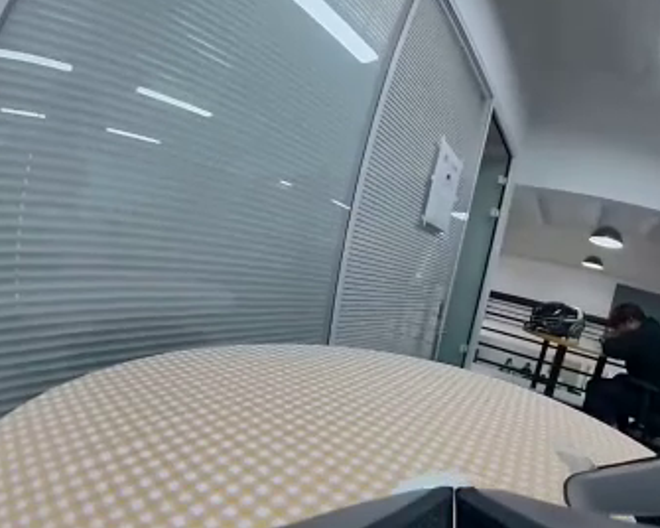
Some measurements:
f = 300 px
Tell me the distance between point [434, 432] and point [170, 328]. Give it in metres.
0.65
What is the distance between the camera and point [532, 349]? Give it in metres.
2.62
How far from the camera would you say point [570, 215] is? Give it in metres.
3.16
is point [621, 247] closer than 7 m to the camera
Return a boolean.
True
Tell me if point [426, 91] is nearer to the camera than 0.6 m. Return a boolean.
False
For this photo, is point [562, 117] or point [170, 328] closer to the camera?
point [170, 328]
